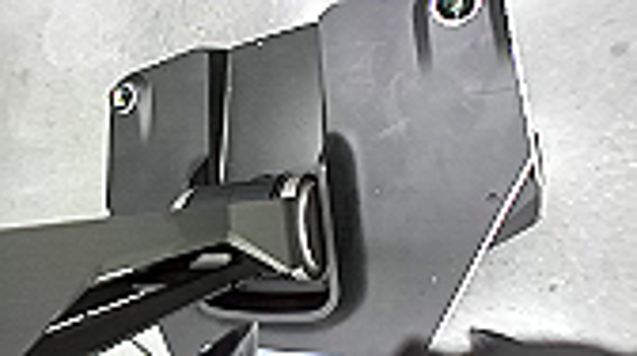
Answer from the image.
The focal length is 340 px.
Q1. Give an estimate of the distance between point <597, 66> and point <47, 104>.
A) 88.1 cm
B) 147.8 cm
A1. B

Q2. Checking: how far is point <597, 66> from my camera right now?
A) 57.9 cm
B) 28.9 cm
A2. A

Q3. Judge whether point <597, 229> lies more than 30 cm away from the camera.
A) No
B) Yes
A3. B

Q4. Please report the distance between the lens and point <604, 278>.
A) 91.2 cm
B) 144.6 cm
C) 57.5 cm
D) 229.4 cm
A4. C

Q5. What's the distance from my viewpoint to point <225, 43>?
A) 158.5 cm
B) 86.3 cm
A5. B

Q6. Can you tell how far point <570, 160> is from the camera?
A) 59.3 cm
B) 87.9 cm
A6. A

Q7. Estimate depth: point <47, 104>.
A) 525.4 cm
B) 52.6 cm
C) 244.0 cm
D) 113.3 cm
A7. D

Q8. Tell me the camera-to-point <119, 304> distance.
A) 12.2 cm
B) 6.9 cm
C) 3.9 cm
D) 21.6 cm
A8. D

